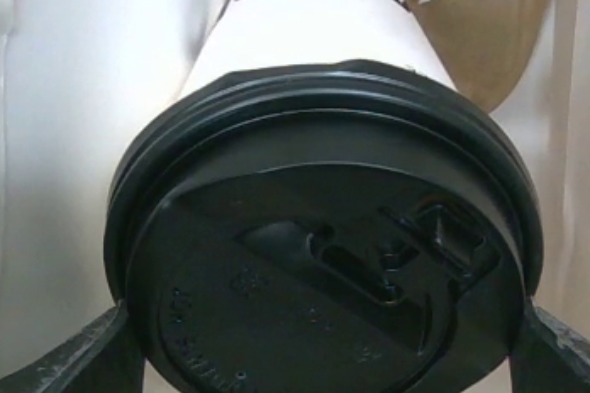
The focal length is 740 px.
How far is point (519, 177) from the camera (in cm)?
13.6
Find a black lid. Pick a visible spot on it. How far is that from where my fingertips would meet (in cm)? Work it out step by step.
Where the fingertips would meet: at (329, 322), depth ≈ 15.0 cm
Black lid: at (322, 224), depth ≈ 12.6 cm
Forward = object depth - fingertip depth = 12.6 - 15.0 = -2.4 cm
Right of the fingertips ≈ -0.1 cm
Down from the fingertips ≈ -1.9 cm
Distance = √(forward² + right² + down²) = √((-2.4)² + (-0.1)² + (-1.9)²) = 3.1 cm
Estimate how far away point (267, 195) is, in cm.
12.3
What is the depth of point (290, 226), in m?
0.13
